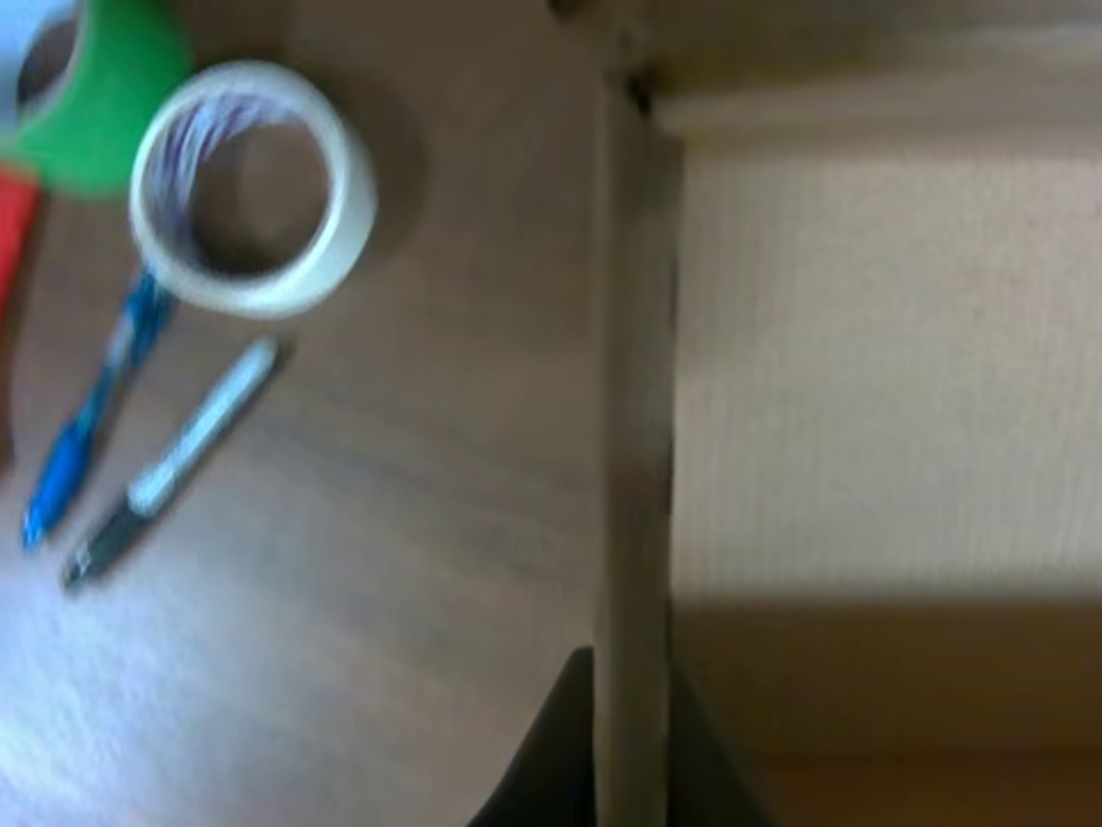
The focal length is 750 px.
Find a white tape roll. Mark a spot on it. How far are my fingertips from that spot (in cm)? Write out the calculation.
Where the fingertips would meet: at (630, 684), depth ≈ 9.5 cm
White tape roll: at (242, 95), depth ≈ 29.7 cm
Ahead = object depth − fingertip depth = 29.7 − 9.5 = 20.2 cm
Right of the fingertips ≈ -15.6 cm
Down from the fingertips ≈ -16.1 cm
Total distance = √(ahead² + right² + down²) = √(20.2² + (-15.6)² + (-16.1)²) = 30.2 cm
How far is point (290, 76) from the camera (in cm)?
31.2
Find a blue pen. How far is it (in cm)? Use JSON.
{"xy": [145, 308], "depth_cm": 31.2}
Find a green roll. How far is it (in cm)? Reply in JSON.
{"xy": [37, 76], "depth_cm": 32.5}
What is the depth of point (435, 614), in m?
0.298
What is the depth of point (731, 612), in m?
0.173
